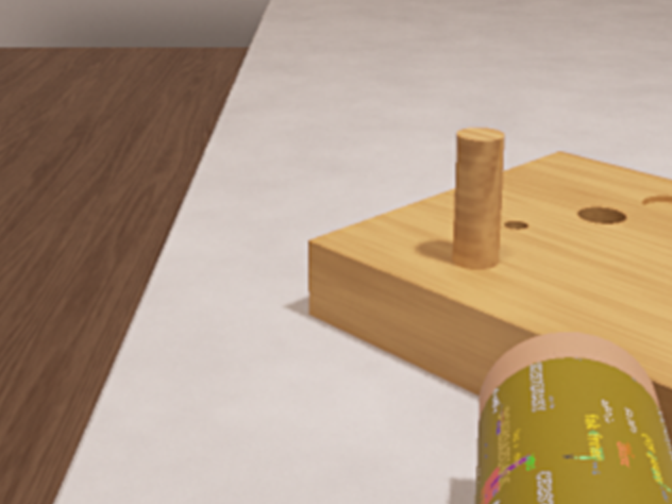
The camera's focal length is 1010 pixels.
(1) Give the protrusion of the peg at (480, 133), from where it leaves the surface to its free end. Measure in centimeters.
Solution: 5.0 centimeters
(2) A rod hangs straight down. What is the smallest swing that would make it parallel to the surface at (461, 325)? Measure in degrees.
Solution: 0°
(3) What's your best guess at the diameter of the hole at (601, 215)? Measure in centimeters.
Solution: 2.1 centimeters
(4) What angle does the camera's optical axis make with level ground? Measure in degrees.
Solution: 23°
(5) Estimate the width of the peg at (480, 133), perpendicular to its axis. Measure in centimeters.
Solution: 1.8 centimeters
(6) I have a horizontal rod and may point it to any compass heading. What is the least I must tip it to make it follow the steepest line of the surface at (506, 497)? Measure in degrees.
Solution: 47°
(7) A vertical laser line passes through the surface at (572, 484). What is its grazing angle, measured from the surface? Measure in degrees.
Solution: 79°
